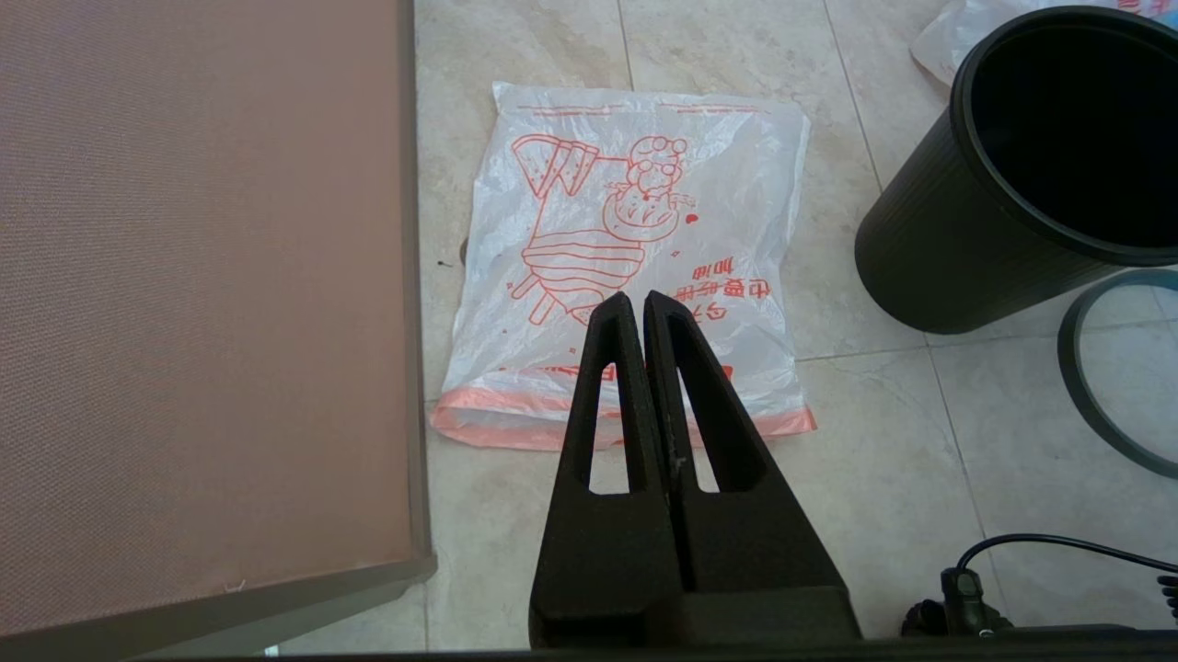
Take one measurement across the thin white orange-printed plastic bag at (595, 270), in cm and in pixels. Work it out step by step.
Physical size ≈ 35.7 cm
Edges: (466, 263), (779, 281)
Apparent size = √((779 − 466)² + (281 − 263)²) = 314 px
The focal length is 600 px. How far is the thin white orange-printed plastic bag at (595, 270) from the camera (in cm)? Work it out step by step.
Distance = focal length × physical size ÷ apparent size = 600 × 35.7 ÷ 314 = 68.2 cm
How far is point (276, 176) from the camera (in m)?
0.404
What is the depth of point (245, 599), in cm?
31.4
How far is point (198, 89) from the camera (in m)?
0.344
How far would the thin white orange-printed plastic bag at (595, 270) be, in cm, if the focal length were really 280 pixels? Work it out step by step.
Distance = focal length × physical size ÷ apparent size = 280 × 35.7 ÷ 314 = 31.8 cm
